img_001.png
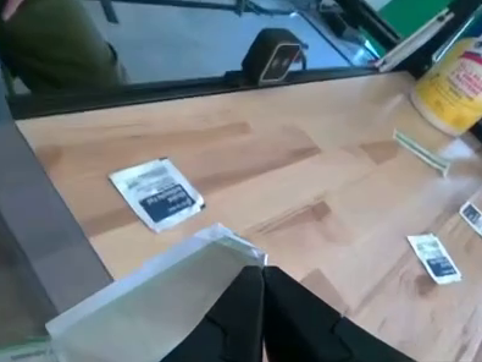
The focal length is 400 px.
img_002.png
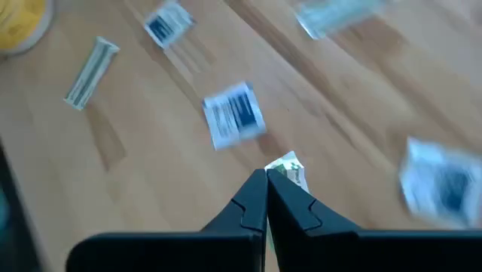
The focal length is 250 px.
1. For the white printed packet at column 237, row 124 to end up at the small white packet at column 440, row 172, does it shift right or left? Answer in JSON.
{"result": "right"}
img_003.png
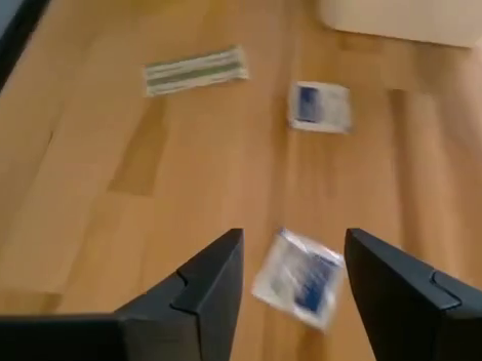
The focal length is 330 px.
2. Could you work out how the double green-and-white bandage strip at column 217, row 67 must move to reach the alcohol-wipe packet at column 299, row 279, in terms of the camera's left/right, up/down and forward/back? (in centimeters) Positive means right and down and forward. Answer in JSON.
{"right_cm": 6.5, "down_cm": 16.5, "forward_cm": -6.9}
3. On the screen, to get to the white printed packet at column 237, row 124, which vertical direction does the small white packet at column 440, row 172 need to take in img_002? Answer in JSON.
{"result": "up"}
